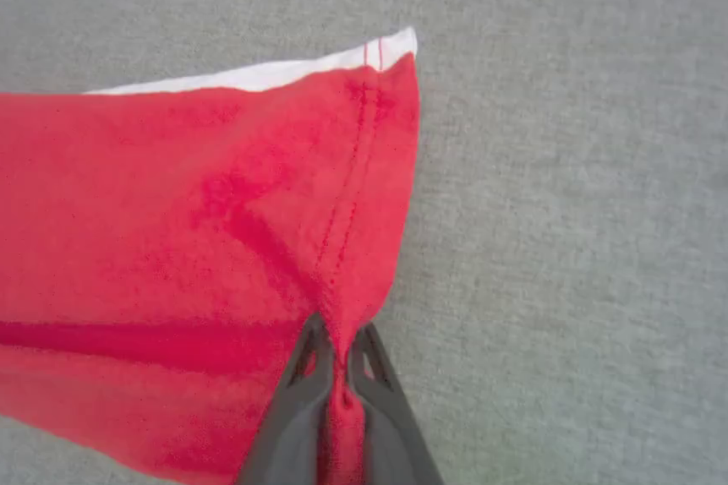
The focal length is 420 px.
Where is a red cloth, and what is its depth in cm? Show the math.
Pixel: (68, 255)
Edges: (91, 95), (115, 458)
Apparent size = √((115 - 91)² + (458 - 95)²) = 364 px
Physical size ≈ 13.7 cm
Distance from the camera = focal length × physical size / apparent size = 420 × 13.7 / 364 = 15.8 cm
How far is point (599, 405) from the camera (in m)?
0.117
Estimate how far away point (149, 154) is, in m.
0.155
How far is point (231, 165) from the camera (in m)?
0.138
